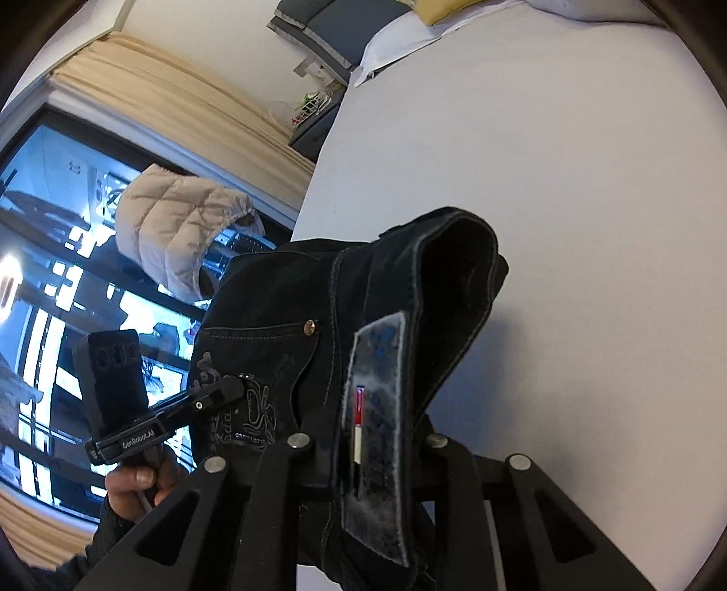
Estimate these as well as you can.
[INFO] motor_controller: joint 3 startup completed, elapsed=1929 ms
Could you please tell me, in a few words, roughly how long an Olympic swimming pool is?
50 metres long
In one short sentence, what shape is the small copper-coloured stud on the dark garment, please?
The copper-coloured stud is round.
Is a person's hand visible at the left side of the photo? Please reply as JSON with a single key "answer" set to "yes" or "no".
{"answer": "yes"}
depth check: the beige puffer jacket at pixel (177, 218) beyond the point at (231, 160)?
nope
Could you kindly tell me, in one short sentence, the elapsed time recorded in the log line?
The recorded elapsed time is 1929 ms.
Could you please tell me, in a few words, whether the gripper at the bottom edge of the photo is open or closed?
Partly open, around dark fabric
